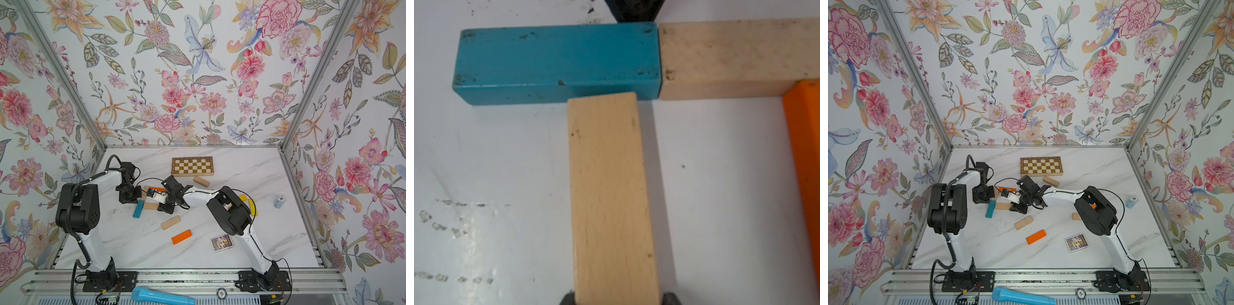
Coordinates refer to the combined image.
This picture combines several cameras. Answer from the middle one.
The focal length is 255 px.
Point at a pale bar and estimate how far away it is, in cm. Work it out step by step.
Pixel: (613, 223)
Edge pixels: (571, 230), (651, 223)
Size in pixels = √((651 - 571)² + (230 - 223)²) = 80 px
Actual size ≈ 2.9 cm
Depth = focal length × actual size / size in pixels = 255 × 2.9 / 80 = 9.2 cm
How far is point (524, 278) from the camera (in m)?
0.101
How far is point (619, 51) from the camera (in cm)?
11.1
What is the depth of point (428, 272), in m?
0.102
